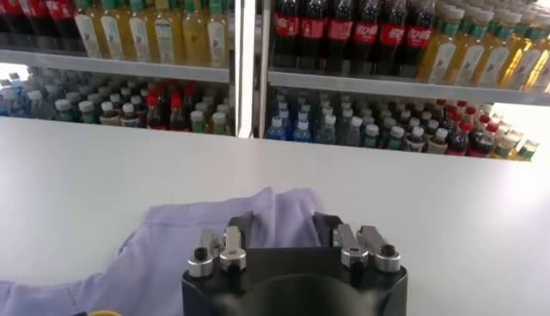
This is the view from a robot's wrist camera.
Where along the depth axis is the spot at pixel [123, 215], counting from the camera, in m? Approximately 0.307 m
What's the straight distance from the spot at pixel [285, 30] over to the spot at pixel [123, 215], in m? Approximately 0.628 m
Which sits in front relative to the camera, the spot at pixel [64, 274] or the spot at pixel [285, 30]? The spot at pixel [64, 274]
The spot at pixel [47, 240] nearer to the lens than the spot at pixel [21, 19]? Yep
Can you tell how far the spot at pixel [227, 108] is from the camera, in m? Approximately 0.866 m
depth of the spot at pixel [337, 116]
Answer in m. Approximately 0.921 m
